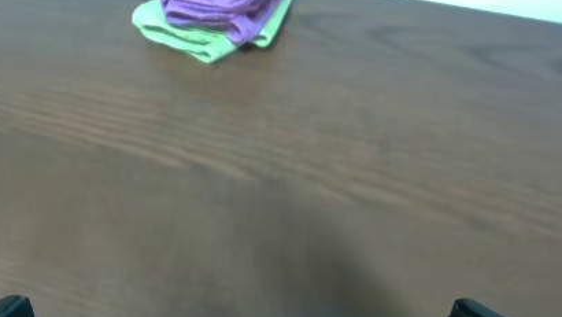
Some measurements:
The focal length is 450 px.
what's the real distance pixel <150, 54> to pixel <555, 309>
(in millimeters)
403 millimeters

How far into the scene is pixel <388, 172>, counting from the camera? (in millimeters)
383 millimeters

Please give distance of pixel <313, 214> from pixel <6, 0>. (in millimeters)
427 millimeters

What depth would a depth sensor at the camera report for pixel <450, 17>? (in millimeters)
576 millimeters

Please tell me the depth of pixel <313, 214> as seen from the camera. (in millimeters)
343 millimeters

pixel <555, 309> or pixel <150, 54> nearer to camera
Pixel <555, 309>

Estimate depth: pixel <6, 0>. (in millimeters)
478 millimeters

